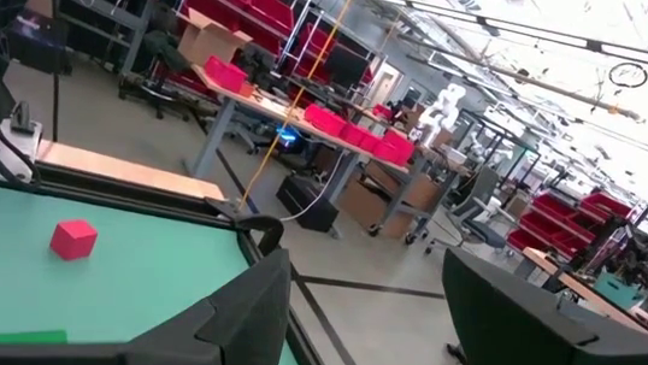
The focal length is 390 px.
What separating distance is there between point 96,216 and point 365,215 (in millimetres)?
3232

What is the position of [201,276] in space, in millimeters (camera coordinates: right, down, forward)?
(-151, 116, 478)

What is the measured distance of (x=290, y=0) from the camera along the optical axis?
391.5 cm

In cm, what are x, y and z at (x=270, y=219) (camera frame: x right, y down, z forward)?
(-8.8, 6.2, 64.1)

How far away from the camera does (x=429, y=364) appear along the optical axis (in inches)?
85.80

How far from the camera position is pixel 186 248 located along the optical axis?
51.0 cm

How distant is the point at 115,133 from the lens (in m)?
2.678

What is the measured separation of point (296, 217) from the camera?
2.948 metres

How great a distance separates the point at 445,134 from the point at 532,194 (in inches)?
82.76

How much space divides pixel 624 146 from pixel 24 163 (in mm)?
5355

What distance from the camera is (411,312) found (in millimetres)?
2634

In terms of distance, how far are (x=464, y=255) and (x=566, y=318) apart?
0.035 m

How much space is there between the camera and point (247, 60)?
269.8 centimetres

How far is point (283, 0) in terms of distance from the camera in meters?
3.848

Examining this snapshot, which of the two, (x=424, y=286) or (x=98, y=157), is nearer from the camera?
(x=98, y=157)

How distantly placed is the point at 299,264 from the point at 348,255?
58.9 cm

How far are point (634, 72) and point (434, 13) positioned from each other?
2.157m

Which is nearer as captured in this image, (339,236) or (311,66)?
(339,236)

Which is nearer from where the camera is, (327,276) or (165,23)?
(327,276)

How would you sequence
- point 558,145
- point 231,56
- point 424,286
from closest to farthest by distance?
point 231,56, point 424,286, point 558,145

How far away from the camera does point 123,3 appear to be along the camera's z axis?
334.4 centimetres

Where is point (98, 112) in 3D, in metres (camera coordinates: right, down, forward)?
(-1.633, -0.503, 2.832)

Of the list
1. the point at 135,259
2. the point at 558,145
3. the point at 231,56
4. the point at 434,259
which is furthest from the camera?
the point at 558,145
